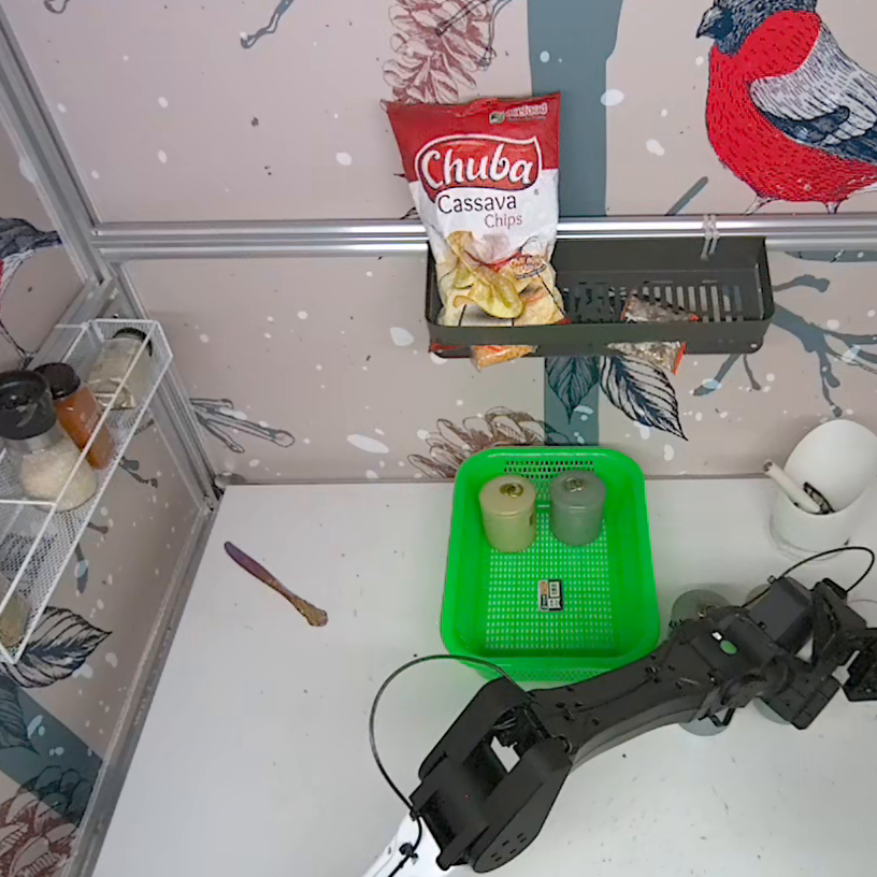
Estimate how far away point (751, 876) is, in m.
0.85
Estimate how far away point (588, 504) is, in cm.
109.8
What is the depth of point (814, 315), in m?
1.09
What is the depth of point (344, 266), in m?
1.01
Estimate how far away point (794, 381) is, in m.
1.17
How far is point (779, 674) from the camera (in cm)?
79.4
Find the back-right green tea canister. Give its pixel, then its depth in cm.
(575, 494), 108.6 cm
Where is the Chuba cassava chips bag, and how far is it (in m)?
(489, 229), 0.851 m
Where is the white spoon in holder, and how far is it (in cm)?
(804, 500), 106.4 cm
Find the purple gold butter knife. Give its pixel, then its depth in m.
(315, 616), 1.066 m
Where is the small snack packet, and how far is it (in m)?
(643, 311), 0.925 m
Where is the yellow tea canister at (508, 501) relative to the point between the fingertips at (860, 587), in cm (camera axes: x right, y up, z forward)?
-33.4, 9.9, 37.8
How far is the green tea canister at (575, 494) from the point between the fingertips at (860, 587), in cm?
46.2
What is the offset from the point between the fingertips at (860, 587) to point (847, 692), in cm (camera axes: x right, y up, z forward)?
-3.5, -8.4, -6.1
